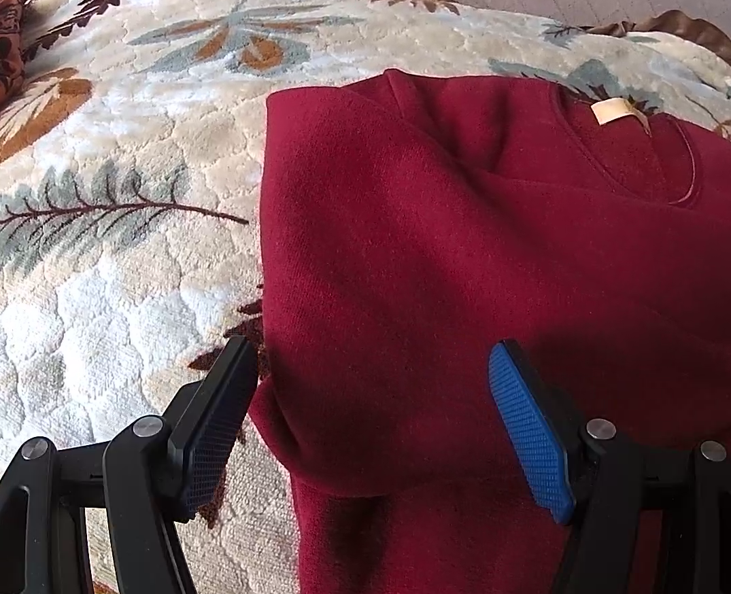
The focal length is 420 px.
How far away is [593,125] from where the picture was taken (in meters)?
0.219

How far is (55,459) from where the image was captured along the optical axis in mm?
67

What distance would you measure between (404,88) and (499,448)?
0.554 feet

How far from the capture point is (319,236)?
5.62 inches

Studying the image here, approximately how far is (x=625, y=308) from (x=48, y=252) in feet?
0.844

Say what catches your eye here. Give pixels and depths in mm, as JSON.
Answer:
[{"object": "leaf-patterned blanket", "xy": [72, 244], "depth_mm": 164}, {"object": "dark red sweater", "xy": [514, 276], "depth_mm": 144}]

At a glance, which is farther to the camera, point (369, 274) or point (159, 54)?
point (159, 54)

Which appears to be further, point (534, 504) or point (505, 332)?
point (505, 332)

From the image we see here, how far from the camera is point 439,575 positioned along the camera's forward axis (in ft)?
0.349

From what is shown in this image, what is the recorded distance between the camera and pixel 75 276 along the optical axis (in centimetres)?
15.6

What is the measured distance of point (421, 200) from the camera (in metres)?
0.151

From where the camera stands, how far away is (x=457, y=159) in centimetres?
17.3

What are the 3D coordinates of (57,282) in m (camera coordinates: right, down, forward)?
(-0.140, -0.002, 0.154)

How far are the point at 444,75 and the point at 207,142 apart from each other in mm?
154

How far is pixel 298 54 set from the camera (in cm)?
24.9

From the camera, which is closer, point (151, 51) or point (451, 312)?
point (451, 312)

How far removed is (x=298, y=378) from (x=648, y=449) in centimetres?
9.5

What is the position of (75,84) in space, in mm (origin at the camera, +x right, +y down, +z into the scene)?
(-211, -144, 219)
